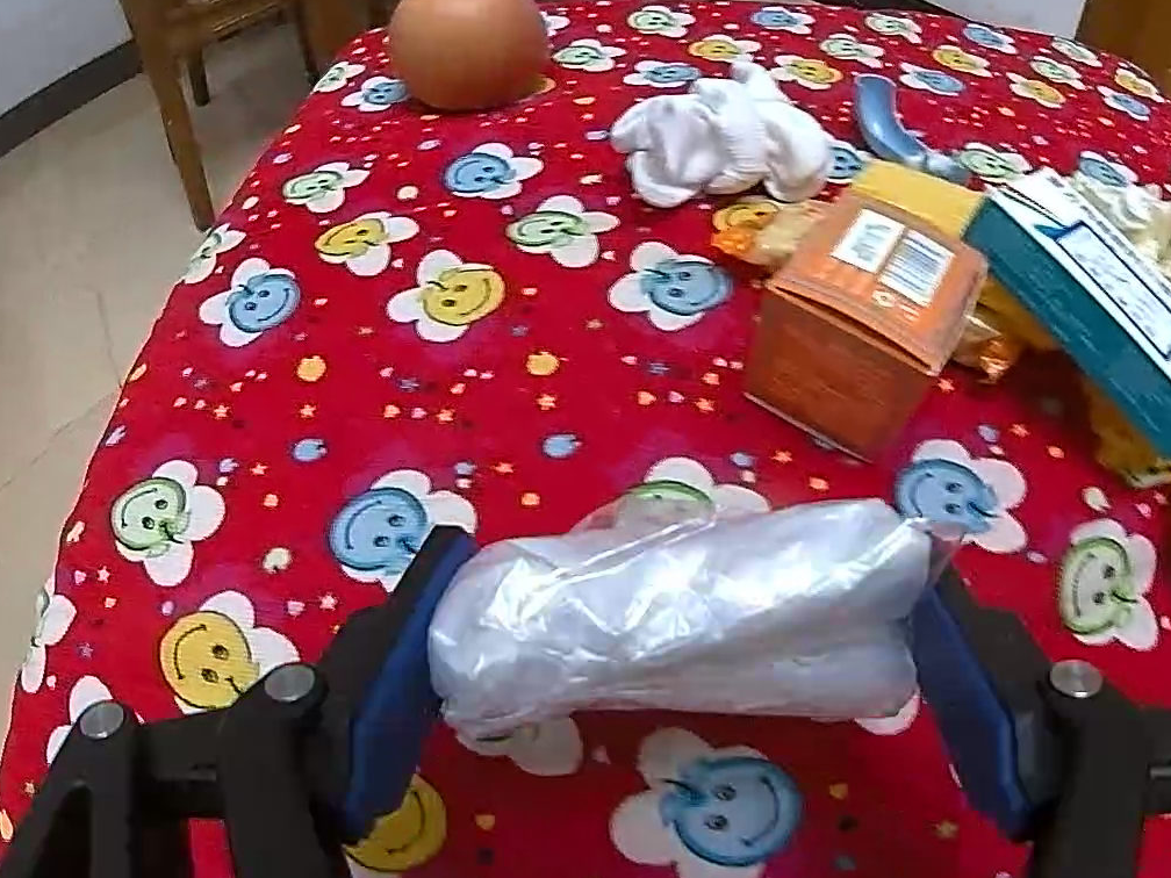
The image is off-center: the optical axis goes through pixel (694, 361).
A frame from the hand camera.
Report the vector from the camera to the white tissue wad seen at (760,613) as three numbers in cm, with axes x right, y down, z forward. [0.9, 3.3, 8.7]
